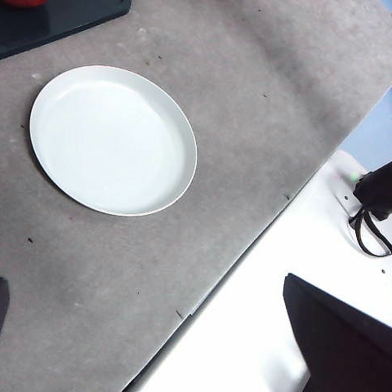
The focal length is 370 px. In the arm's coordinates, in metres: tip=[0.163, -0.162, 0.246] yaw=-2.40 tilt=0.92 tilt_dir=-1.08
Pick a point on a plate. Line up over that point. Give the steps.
Plate: pixel (113, 139)
Going straight down, the gripper lands at: (66, 361)
Gap right in the image ≈ 0.026 m
Gap up in the image ≈ 0.227 m
Image right, in the arm's axes = (cos(yaw), sin(yaw)) = (cos(-2.40), sin(-2.40)) = (-0.737, -0.675)
Image up, in the arm's axes = (-sin(yaw), cos(yaw)) = (0.675, -0.737)
Move = gap right * image right + gap up * image up = 0.026 * (-0.737, -0.675) + 0.227 * (0.675, -0.737) = (0.134, -0.185) m
Goal = tip + move = (0.163, -0.162) + (0.134, -0.185) = (0.297, -0.347) m
Distance to move = sqrt(0.134^2 + (-0.185)^2) = 0.228 m
Lined up before moving (within 0.02 m)? 0.228 >= 0.02, so no
